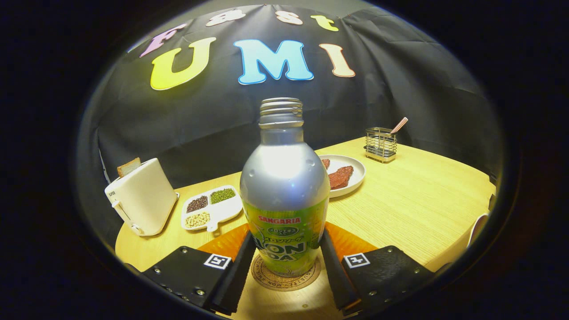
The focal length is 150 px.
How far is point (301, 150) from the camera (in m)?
0.09
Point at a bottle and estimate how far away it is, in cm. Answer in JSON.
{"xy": [285, 181], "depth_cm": 7.8}
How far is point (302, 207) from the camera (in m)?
0.08
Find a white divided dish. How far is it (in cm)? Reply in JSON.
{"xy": [224, 210], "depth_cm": 27.3}
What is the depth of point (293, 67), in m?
0.50
